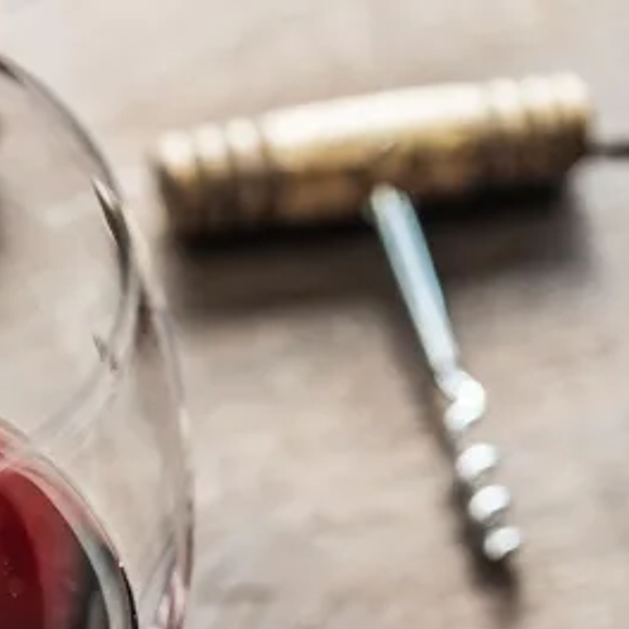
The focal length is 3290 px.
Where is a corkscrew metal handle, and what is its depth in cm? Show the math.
Location: (449, 372)
Edge pixels: (387, 187), (506, 558)
Apparent size = sqrt((506 - 387)^2 + (558 - 187)^2) = 390 px
Actual size ≈ 8.0 cm
Depth = focal length * actual size / apparent size = 3290 * 8.0 / 390 = 67.5 cm
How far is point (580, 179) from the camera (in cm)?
72.1
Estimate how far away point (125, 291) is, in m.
0.499
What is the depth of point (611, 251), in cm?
70.6
